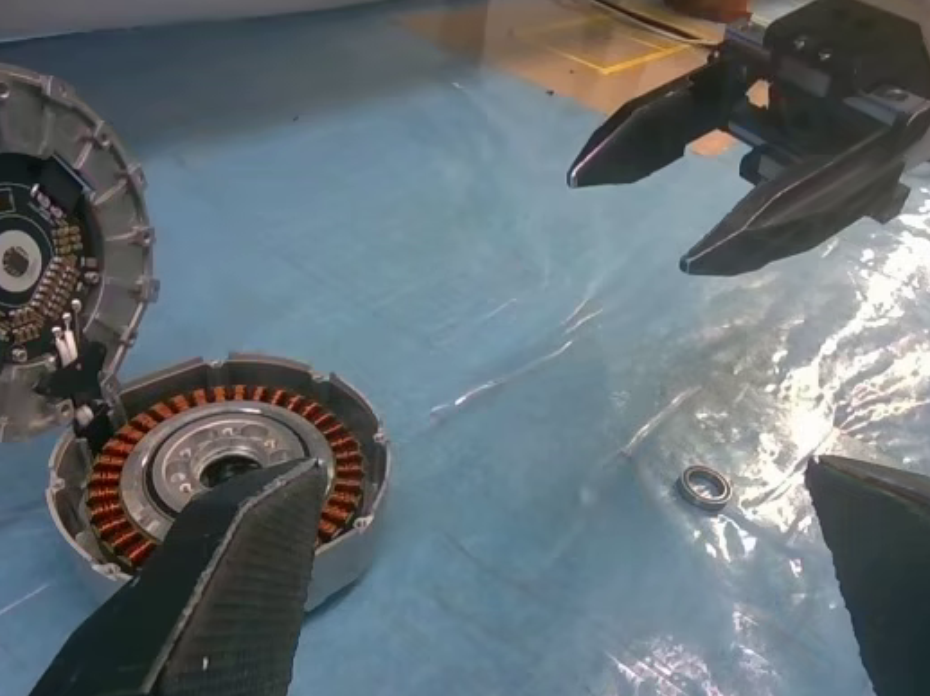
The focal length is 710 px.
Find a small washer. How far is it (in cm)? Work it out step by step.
Pixel: (702, 484)
Endpoints: (681, 473), (726, 503)
Apparent size = √((726 - 681)² + (503 - 473)²) = 54 px
True size ≈ 2.0 cm
Depth = focal length × true size / apparent size = 710 × 2.0 / 54 = 26.3 cm
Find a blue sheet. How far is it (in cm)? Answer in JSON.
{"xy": [506, 254], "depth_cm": 38.7}
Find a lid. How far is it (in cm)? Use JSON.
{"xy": [22, 241], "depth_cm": 17.7}
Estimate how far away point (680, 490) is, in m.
0.27
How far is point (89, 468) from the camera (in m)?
0.20
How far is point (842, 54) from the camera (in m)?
0.21
